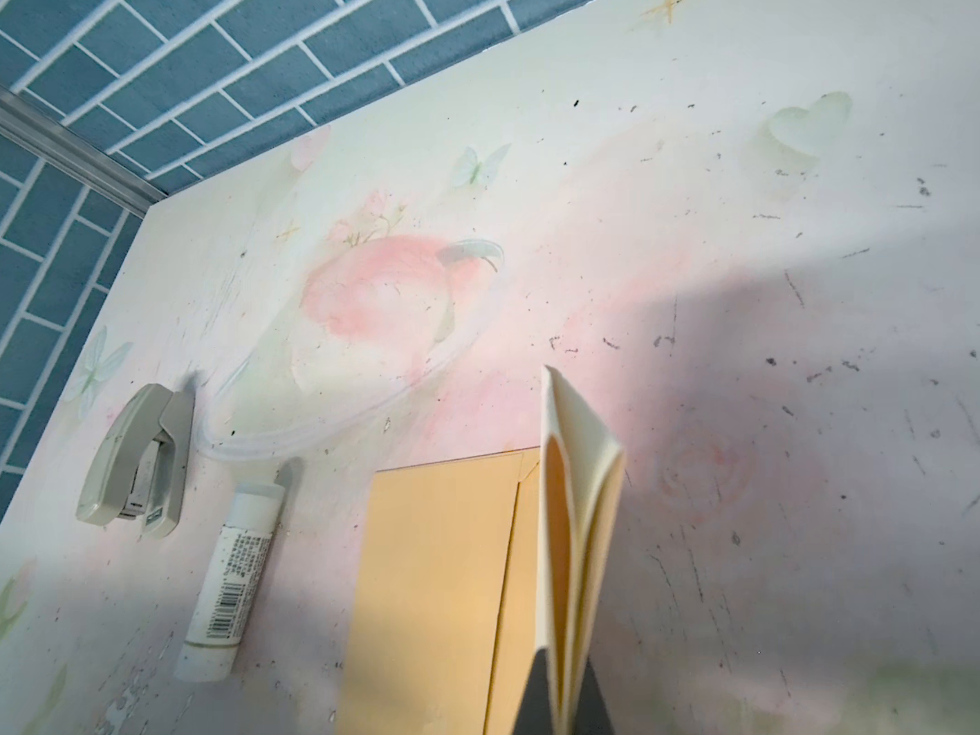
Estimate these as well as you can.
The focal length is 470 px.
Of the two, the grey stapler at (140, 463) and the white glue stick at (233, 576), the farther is the grey stapler.
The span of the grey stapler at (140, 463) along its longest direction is 9.5 cm.
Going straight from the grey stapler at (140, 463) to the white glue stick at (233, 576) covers 14.6 cm.
